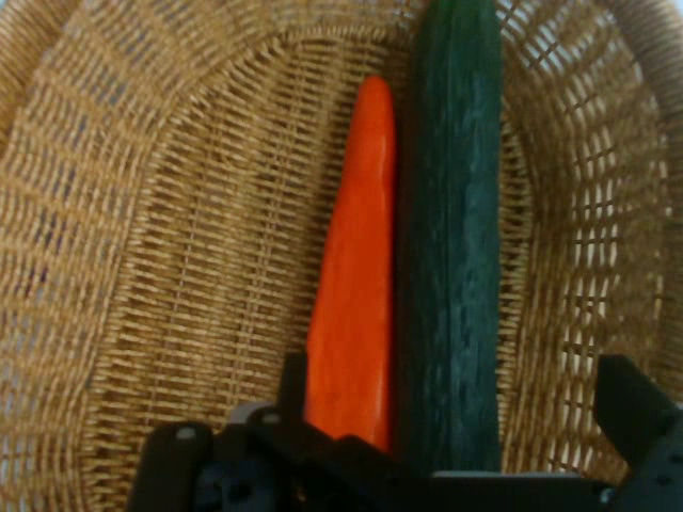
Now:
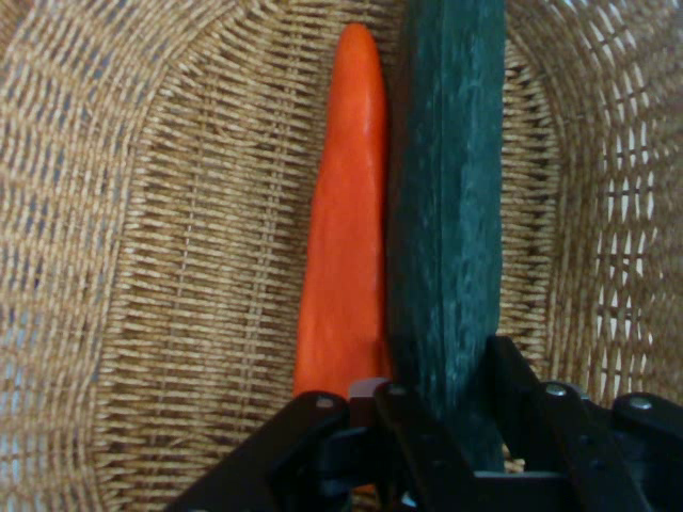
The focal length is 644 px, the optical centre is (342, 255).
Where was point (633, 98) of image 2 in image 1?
[601, 157]
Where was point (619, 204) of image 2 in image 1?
[585, 251]
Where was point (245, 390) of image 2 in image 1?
[232, 404]
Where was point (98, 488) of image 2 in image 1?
[82, 491]
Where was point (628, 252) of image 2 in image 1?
[592, 295]
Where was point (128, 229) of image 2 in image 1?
[130, 245]
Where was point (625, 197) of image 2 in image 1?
[591, 246]
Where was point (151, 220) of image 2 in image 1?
[152, 238]
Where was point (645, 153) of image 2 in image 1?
[610, 206]
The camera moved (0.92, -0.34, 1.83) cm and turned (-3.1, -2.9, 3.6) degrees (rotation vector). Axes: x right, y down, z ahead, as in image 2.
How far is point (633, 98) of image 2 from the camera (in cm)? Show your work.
In image 1: (601, 157)
Lens distortion: small
Corrected for the turn = (601, 157) rotated by (3.1, 2.9, -3.6) degrees = (635, 101)
Parallax in y = 101 - 98 = 3 px, too small to triangulate
Estimated depth ~ 22.3 cm
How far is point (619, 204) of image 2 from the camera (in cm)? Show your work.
In image 1: (585, 251)
Lens distortion: small
Corrected for the turn = (585, 251) rotated by (3.1, 2.9, -3.6) degrees = (622, 199)
Parallax in y = 199 - 204 = -5 px, too small to triangulate
Estimated depth ~ 22.7 cm
